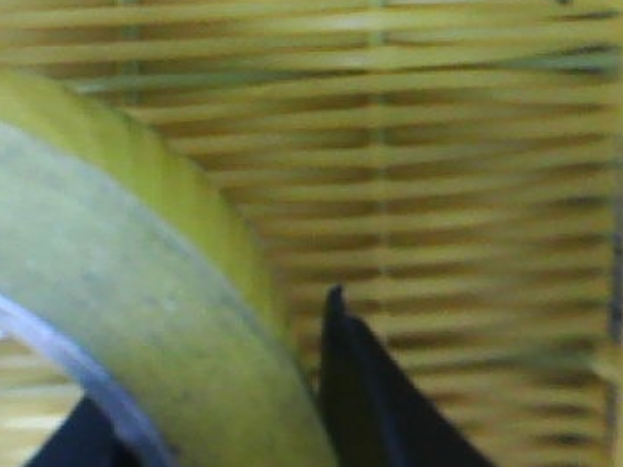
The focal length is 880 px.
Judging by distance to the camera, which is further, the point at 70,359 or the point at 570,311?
the point at 570,311

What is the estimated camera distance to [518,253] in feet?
0.47

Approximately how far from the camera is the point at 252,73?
135 millimetres

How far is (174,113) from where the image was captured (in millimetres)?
136

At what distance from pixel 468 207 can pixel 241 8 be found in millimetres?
47

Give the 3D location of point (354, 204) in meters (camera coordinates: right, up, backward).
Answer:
(0.007, 0.005, -0.140)

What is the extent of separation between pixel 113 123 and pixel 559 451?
9.2cm

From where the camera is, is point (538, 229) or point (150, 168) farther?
point (538, 229)

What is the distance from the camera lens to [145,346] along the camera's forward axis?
0.259 ft

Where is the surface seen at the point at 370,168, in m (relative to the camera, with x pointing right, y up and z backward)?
(0.009, 0.010, -0.139)

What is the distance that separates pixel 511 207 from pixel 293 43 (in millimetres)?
42

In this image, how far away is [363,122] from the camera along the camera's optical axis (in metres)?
0.14

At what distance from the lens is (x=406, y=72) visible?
0.14 metres

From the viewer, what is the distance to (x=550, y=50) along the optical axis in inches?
5.34

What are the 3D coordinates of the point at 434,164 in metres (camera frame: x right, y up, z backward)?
(0.019, 0.011, -0.139)

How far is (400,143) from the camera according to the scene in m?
0.14

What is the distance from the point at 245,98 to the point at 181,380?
6.6 centimetres

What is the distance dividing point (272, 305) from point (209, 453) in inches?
0.68

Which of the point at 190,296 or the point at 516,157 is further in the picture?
the point at 516,157

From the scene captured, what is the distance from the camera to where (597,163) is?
139mm

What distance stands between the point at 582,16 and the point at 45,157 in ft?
0.30
